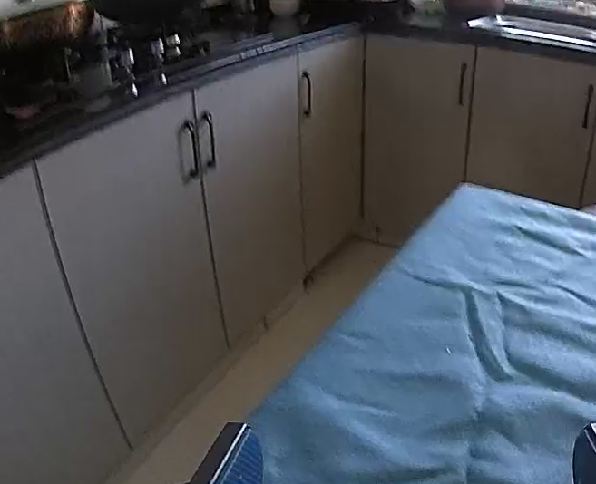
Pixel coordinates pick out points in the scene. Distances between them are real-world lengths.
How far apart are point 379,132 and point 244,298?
717mm

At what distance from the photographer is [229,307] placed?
142.2 centimetres

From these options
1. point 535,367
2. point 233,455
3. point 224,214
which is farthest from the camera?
point 224,214

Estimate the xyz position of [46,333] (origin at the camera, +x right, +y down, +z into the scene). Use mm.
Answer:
(-459, 152, 923)

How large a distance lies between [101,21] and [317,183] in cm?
79.7

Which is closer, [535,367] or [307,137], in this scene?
[535,367]

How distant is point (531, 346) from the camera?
0.42m

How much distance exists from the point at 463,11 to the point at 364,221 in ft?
2.73

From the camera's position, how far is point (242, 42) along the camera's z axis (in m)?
1.33

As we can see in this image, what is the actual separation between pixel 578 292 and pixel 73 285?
2.731 feet

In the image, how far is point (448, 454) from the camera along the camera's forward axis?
34.1cm

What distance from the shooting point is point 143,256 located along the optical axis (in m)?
1.11

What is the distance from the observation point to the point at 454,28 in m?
1.51

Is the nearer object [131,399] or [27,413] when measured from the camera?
[27,413]

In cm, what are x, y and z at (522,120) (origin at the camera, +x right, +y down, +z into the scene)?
(63.3, -36.4, 149.5)

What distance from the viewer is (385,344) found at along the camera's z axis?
0.44m

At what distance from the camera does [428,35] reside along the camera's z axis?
154.5 cm

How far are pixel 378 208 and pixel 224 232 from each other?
2.494 ft

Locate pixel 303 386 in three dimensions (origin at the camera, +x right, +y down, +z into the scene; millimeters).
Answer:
(2, 106, 403)

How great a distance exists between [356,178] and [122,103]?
1.05m

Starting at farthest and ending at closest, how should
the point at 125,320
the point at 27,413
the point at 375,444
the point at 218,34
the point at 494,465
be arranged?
the point at 218,34 > the point at 125,320 > the point at 27,413 > the point at 375,444 > the point at 494,465

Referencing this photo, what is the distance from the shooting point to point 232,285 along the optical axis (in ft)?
4.65

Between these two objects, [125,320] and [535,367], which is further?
[125,320]
